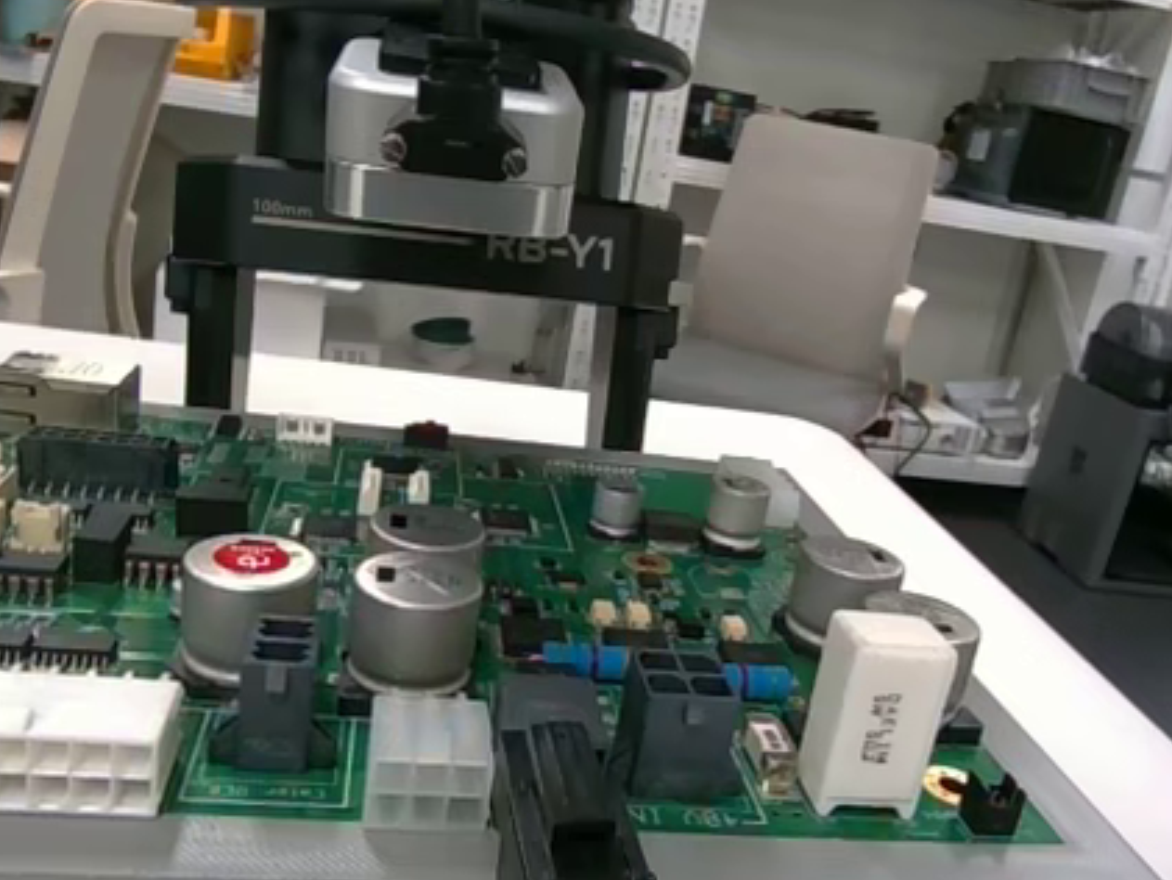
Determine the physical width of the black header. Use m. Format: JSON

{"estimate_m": 0.016}

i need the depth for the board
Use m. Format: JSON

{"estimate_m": 0.128}

